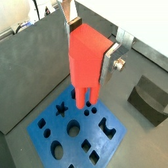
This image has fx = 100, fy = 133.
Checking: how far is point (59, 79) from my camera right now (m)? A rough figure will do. About 0.46 m.
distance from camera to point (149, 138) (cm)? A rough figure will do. About 35 cm.
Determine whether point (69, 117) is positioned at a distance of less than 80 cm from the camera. Yep.
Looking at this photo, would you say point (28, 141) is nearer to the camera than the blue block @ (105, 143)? Nope.
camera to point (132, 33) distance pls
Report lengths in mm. About 71 mm.
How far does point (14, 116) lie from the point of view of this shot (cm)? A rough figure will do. About 37 cm.
